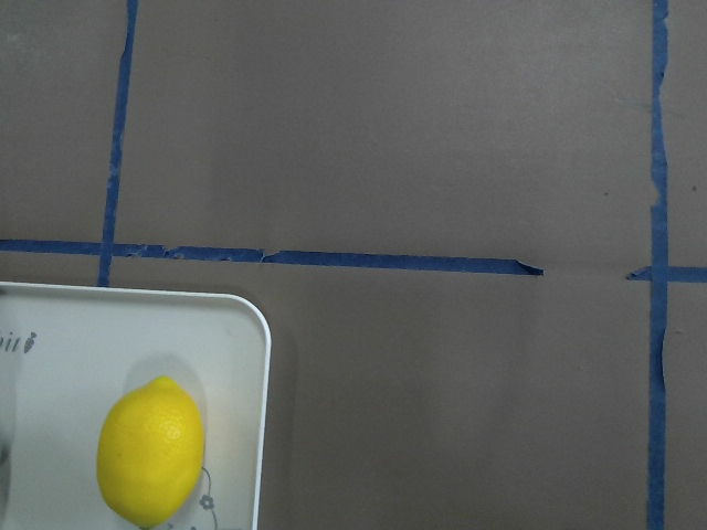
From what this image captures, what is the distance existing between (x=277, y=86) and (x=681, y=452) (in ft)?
1.221

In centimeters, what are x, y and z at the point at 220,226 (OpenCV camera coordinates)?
(-10.1, -2.7, 38.2)

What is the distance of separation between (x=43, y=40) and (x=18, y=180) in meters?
0.120

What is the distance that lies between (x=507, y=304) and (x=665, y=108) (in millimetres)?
170

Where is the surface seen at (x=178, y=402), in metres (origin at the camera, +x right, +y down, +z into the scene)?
(-0.116, 0.092, 0.337)

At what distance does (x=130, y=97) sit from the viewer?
0.405 m

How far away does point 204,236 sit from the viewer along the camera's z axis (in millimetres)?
383

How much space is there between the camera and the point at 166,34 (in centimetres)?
40.6

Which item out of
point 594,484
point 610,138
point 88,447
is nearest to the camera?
point 594,484

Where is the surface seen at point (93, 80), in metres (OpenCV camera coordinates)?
(-0.211, -0.148, 0.412)

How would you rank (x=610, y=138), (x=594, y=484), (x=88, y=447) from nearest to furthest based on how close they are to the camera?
(x=594, y=484) < (x=610, y=138) < (x=88, y=447)

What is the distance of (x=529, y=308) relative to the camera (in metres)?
0.344

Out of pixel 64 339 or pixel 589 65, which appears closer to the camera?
pixel 589 65

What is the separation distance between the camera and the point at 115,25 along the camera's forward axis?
1.359 ft

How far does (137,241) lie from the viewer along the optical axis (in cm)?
39.0

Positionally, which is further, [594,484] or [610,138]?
[610,138]

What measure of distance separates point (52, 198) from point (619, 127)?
42.6cm

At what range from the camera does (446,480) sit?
339 mm

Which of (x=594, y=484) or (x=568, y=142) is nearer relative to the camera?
(x=594, y=484)

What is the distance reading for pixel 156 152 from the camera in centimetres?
39.6

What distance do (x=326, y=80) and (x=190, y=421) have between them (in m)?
0.260

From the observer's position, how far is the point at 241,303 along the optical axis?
14.27 inches

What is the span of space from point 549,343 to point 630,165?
0.133 m
